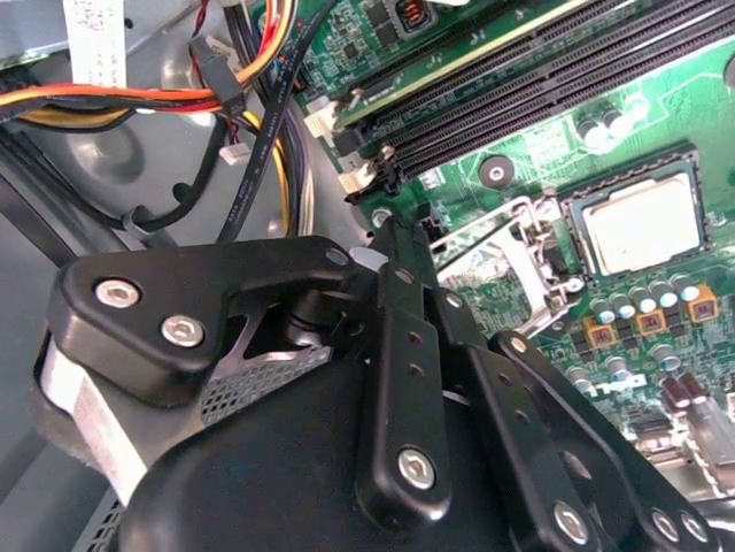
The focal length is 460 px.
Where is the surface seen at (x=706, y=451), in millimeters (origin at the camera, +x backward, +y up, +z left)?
(-190, -75, -144)

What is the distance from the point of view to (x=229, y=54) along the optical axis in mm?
149

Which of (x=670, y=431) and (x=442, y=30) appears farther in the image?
(x=670, y=431)

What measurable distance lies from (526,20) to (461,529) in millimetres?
104

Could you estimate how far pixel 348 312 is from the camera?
11.0 cm

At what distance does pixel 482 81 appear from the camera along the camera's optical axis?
14.1 cm

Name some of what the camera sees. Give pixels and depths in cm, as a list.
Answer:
- green board (678, 81): 13.5 cm

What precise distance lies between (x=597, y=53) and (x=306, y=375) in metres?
0.121

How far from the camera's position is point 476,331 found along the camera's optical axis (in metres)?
0.118

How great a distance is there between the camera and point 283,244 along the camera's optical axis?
10.9cm

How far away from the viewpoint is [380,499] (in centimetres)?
6.1

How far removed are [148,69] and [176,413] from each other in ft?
0.441

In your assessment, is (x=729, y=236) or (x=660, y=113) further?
(x=729, y=236)

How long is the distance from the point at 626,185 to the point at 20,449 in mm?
213

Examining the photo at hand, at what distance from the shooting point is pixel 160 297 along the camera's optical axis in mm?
78

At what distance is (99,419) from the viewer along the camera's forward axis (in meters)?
0.070

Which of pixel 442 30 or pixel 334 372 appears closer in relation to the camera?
pixel 334 372

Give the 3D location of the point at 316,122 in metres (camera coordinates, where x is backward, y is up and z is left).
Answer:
(-0.134, 0.044, 0.015)
